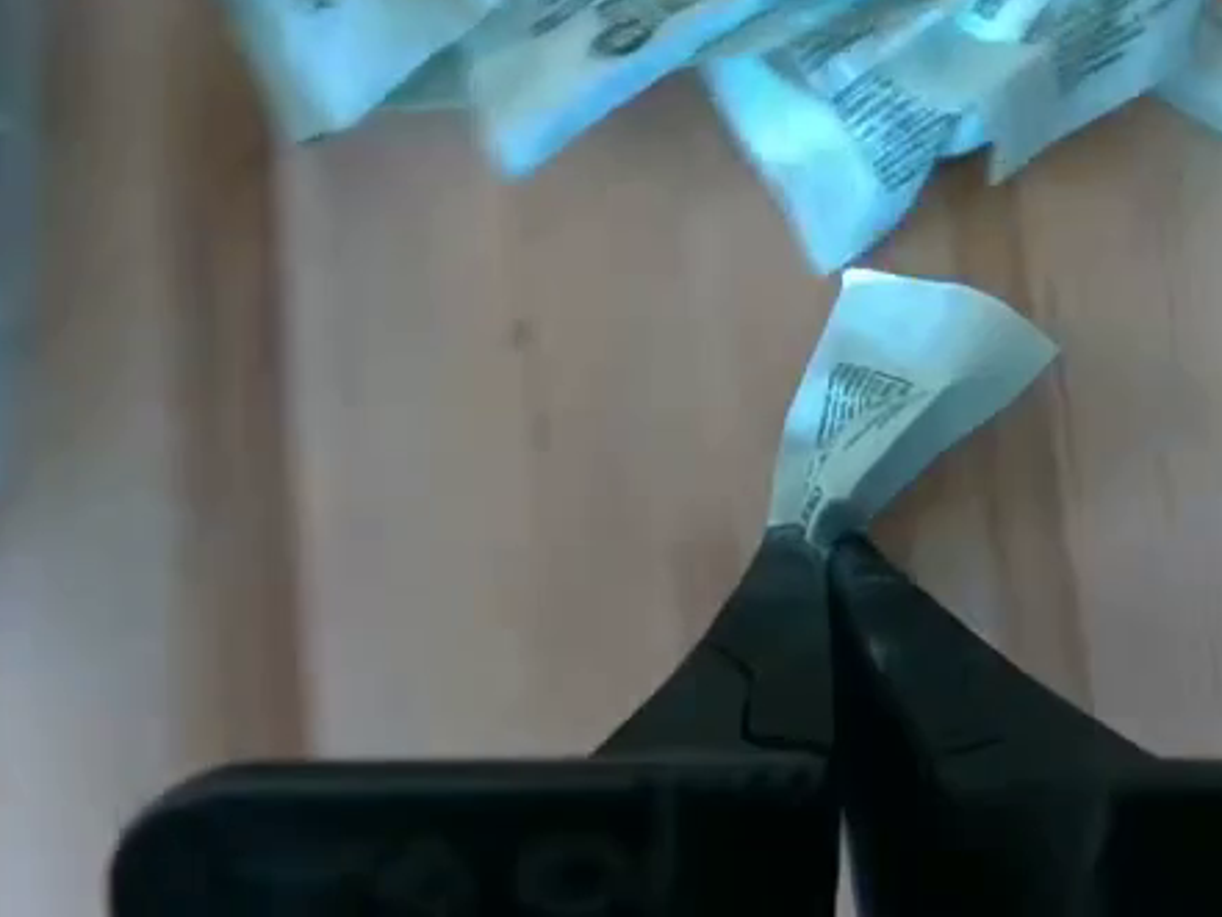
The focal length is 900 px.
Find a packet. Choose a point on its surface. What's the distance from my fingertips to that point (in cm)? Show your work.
Where the fingertips would meet: at (829, 584), depth ≈ 11.0 cm
Packet: at (829, 486), depth ≈ 10.7 cm
Ahead = object depth − fingertip depth = 10.7 − 11.0 = -0.3 cm
Right of the fingertips ≈ 0.0 cm
Down from the fingertips ≈ -1.2 cm
Straight-line distance = √(ahead² + right² + down²) = √((-0.3)² + 0.0² + (-1.2)²) = 1.2 cm
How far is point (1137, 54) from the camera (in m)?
0.11
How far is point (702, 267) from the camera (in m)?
0.12
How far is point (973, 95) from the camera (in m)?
0.11
